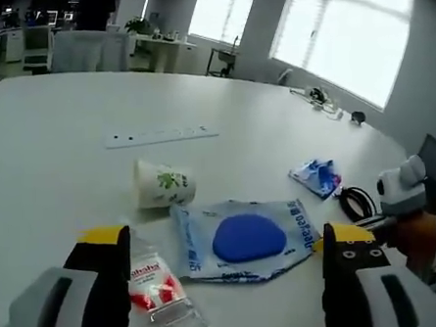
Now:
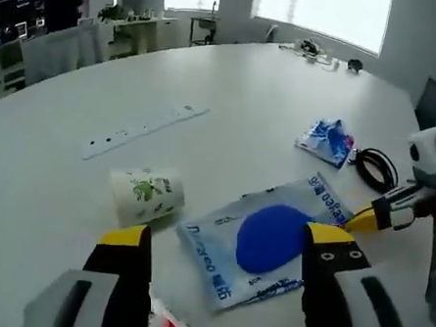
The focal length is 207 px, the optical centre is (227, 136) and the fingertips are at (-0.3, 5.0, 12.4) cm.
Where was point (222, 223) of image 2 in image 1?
[209, 216]
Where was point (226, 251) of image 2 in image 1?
[205, 236]
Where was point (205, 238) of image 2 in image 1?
[191, 221]
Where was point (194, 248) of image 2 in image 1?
[181, 225]
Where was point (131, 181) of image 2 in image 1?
[156, 171]
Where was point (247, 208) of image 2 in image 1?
[229, 210]
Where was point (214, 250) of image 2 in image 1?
[195, 232]
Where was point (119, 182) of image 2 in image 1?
[144, 169]
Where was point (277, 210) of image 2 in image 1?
[255, 219]
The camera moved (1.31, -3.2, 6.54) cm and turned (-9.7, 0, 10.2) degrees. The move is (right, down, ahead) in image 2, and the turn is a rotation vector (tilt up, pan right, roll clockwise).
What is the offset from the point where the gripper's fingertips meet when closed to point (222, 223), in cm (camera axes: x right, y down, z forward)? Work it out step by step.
In image 1: (209, 216)
Lens distortion: small
With the camera's turn undone = (209, 216) rotated by (9.7, 0, -10.2) degrees = (221, 180)
Disparity in y = 180 − 223 = -43 px
Pixels from centre = 180 − 136 = 44 px
Depth = (focal length × move down − pixels from centre × move ahead) / disparity = (207 × (-3.2) − 44 × 6.54) / (-43) = (-662.4 − 287.76) / (-43) = -950.16 / (-43) = 22.1 cm
Right of the camera ≈ -0.5 cm
Down from the camera ≈ 10.0 cm
From the fingertips = (right, down, depth) − fingertips = (-0.5, 10.0, 22.1) − (-0.3, 5.0, 12.4) = (-0.2, 5.0, 9.7) cm
If I closed now, would that point be between the fingertips? no
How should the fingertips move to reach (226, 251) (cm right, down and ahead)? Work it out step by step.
In image 1: (205, 236)
Lens distortion: significant, but it mostly cancels in the depth
With the camera's turn undone = (205, 236) rotated by (9.7, 0, -10.2) degrees = (220, 198)
Disparity in y = 198 − 251 = -53 px
Pixels from centre = 198 − 136 = 62 px
Depth = (focal length × move down − pixels from centre × move ahead) / disparity = (207 × (-3.2) − 62 × 6.54) / (-53) = (-662.4 − 405.48) / (-53) = -1067.88 / (-53) = 20.1 cm
Right of the camera ≈ 0.0 cm
Down from the camera ≈ 12.5 cm
From the fingertips = (right, down, depth) − fingertips = (0.0, 12.5, 20.1) − (-0.3, 5.0, 12.4) = (0.3, 7.5, 7.7) cm
If I closed now, would that point be between the fingertips? no
